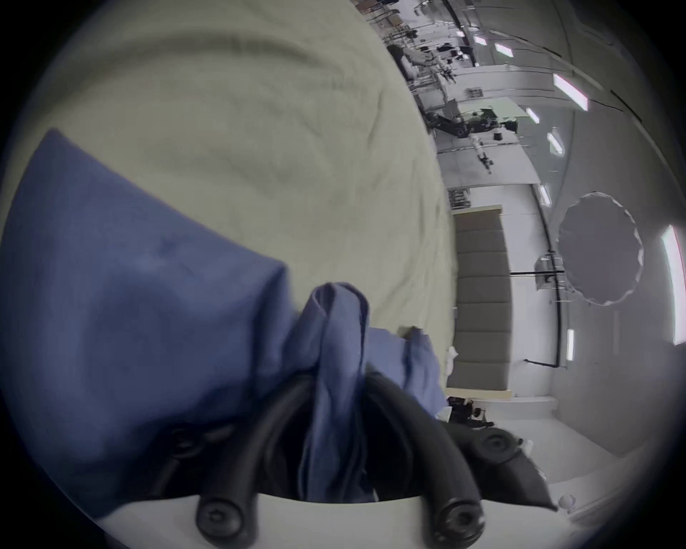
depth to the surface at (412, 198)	11.0 in
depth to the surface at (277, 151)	3.2 in
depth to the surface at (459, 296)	41.2 in
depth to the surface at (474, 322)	37.3 in
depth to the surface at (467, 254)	43.4 in
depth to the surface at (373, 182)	6.6 in
